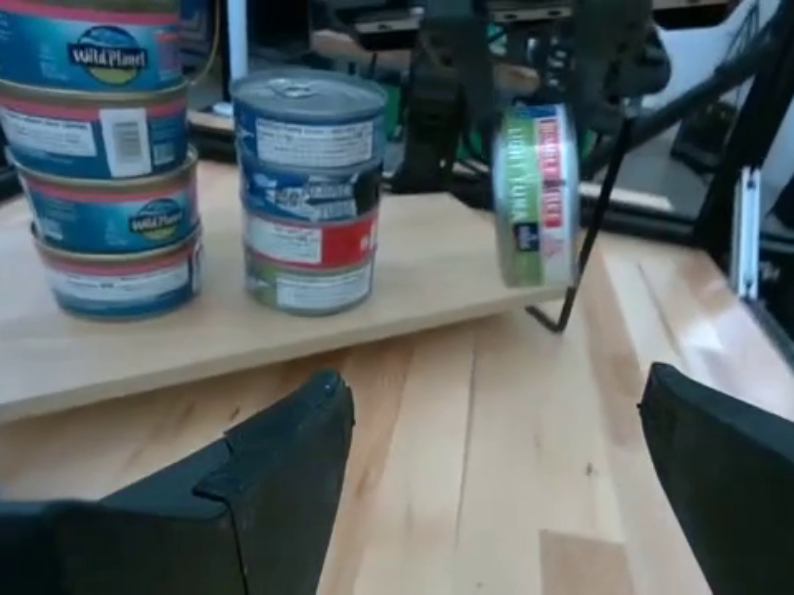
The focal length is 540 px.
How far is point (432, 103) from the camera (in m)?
0.593
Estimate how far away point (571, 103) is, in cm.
23.6
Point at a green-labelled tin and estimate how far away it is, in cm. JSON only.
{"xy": [535, 147], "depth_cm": 22.3}
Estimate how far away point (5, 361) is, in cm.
26.4
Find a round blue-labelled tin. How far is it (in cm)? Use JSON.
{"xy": [108, 286], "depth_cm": 28.0}
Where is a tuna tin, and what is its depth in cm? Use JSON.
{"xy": [83, 134], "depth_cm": 23.4}
